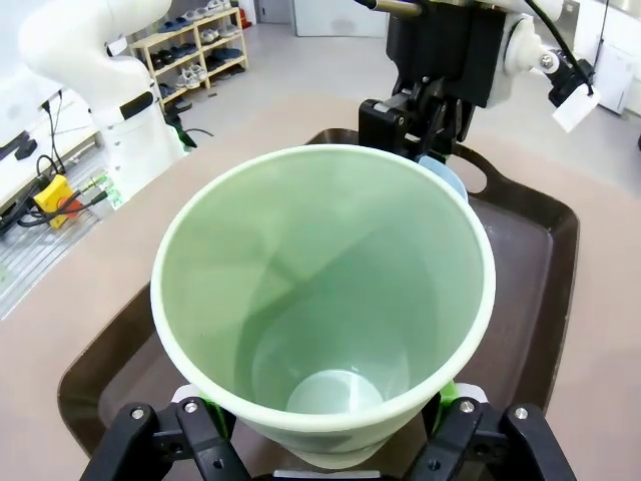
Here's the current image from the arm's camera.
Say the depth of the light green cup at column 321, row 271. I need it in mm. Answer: 146 millimetres.
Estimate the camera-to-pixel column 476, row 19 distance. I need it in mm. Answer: 165 millimetres.
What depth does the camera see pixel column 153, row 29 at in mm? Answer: 2237 millimetres.
